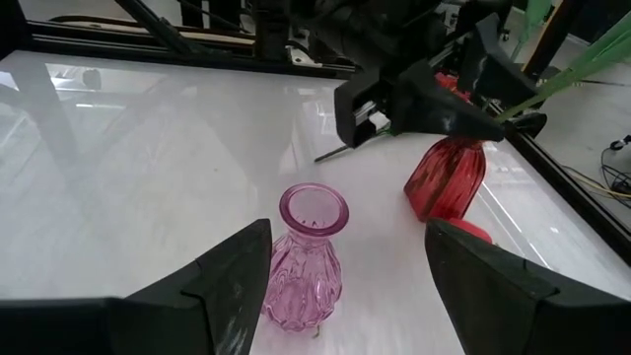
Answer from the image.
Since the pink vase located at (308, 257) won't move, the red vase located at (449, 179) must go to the left in the image to meet it.
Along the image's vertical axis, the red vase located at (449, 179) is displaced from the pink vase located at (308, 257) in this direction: up.
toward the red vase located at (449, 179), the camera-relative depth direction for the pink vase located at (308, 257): farther
